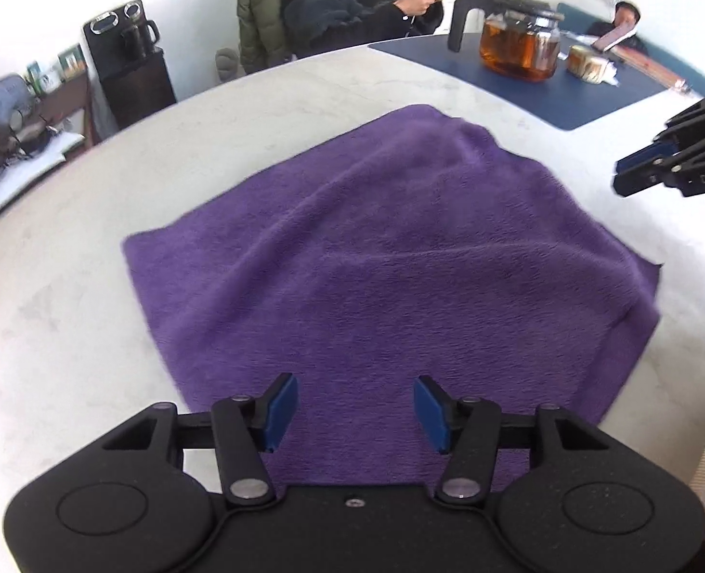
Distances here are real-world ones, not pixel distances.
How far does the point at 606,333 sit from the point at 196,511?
20.9 cm

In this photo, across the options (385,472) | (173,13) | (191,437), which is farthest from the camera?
(173,13)

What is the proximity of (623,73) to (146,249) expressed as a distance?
3.048ft

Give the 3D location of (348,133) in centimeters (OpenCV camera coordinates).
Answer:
(-0.4, -14.0, 31.3)

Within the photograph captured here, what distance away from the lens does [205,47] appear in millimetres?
1503

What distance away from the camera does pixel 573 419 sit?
79mm

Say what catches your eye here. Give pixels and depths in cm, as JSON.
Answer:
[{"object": "small jar", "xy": [586, 62], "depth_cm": 44.4}, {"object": "purple towel", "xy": [386, 276], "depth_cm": 20.1}, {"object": "white marble table", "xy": [59, 315], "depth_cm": 21.2}]

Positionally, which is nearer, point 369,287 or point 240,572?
point 240,572

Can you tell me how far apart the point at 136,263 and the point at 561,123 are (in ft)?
1.449

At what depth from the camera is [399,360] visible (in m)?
0.171

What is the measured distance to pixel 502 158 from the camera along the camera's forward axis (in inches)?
10.69

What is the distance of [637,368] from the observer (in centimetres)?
16.1

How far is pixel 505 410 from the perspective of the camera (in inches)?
5.93

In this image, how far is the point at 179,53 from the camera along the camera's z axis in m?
1.438

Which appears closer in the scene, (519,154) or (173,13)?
(519,154)

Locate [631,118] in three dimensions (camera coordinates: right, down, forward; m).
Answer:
(0.405, -0.251, 0.371)

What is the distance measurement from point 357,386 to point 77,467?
127mm

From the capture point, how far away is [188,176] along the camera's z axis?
30.0 cm
